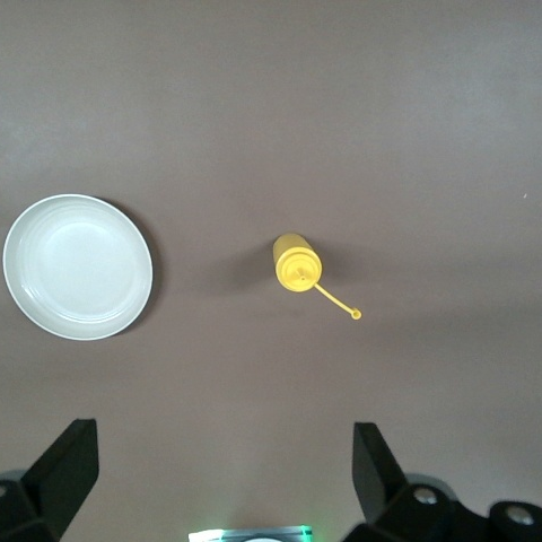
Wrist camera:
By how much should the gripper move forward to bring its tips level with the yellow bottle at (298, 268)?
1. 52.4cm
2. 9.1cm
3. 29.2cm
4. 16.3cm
3

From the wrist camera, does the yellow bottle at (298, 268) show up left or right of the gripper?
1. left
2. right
2

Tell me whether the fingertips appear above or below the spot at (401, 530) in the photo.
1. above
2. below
1

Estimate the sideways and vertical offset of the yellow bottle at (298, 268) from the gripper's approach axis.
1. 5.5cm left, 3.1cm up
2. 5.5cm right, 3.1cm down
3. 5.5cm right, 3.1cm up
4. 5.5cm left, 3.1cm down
3

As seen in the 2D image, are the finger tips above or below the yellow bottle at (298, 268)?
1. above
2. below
2

